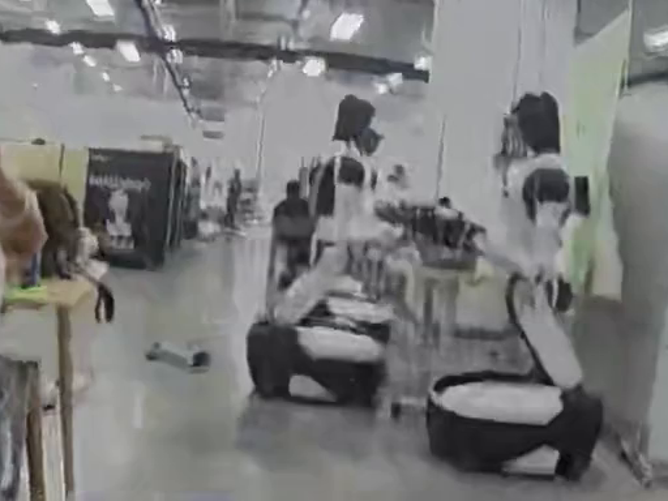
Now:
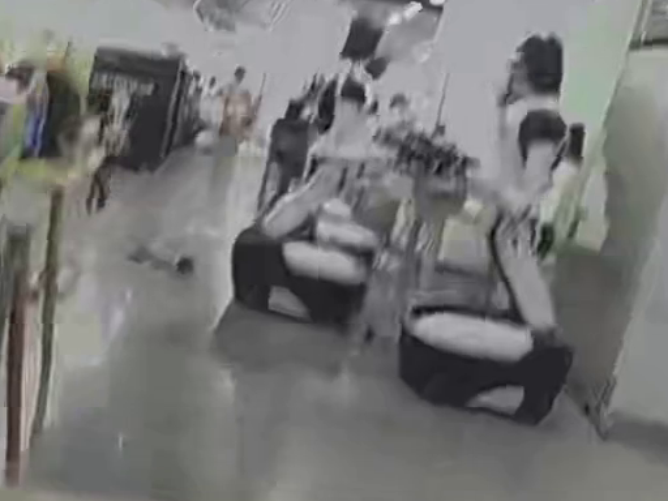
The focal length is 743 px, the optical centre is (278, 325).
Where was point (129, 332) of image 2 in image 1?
[151, 433]
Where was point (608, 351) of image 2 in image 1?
[639, 398]
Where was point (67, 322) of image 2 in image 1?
[86, 429]
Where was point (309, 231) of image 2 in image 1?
[323, 313]
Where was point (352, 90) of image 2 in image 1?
[350, 171]
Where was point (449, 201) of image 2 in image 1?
[459, 268]
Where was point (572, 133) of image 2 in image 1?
[576, 187]
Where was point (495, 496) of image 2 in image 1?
out of view
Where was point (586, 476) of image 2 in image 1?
out of view
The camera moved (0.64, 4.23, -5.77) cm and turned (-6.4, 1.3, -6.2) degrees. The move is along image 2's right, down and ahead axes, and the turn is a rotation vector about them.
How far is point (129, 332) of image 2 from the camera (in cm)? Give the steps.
Match in image 1: (151, 433)
Lens distortion: small
Corrected for the turn = (151, 433) rotated by (6.4, -1.3, 6.2) degrees = (128, 335)
Shift in y = 335 - 332 = 3 px, too small to triangulate
Depth ≈ 318.6 cm
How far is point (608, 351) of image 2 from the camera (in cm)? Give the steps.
Match in image 1: (639, 398)
Lens distortion: too large to triangulate
Depth ≈ 311.8 cm
